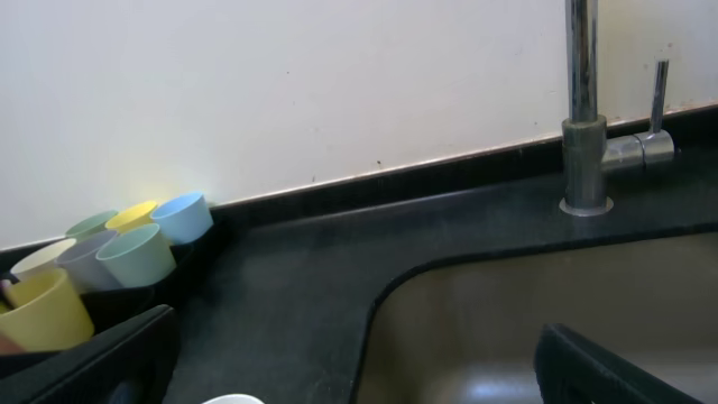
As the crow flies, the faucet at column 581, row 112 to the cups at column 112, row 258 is 20.4 inches.
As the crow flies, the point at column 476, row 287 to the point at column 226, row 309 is 10.8 inches.
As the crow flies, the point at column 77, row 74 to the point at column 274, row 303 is 17.5 inches.
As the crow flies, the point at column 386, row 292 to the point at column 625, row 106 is 14.2 inches.
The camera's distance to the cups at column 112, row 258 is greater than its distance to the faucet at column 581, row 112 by 2.8 inches.
